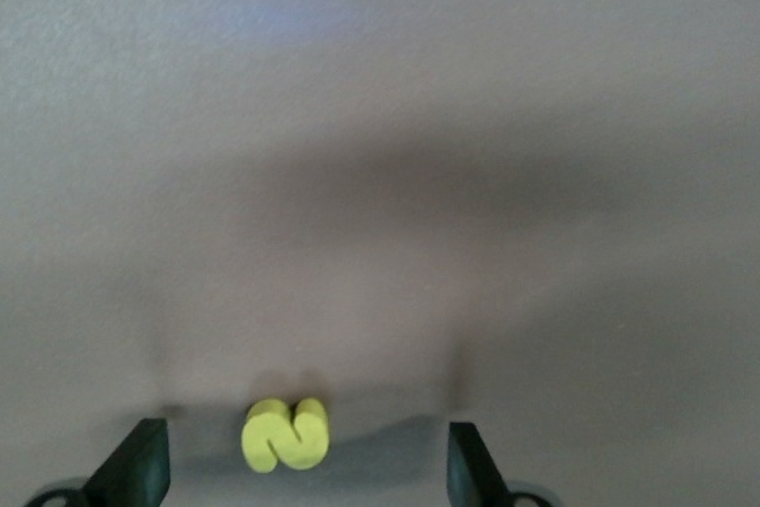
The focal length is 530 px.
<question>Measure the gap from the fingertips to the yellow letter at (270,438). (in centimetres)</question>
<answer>That's about 2.0 centimetres.</answer>
